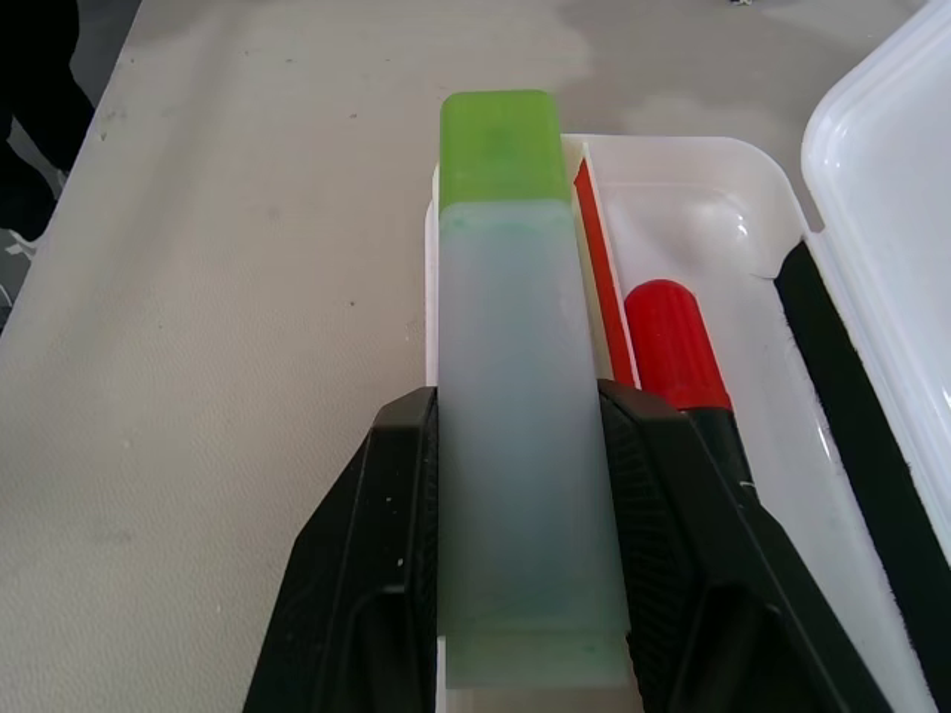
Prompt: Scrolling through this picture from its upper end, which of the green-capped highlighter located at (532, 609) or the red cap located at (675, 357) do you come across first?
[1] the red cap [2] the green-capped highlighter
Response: 1

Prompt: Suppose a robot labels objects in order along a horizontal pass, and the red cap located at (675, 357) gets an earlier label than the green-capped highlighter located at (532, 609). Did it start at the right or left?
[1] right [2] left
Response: 1

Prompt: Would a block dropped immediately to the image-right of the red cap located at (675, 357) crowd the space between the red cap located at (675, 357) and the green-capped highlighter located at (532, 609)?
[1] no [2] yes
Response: 1

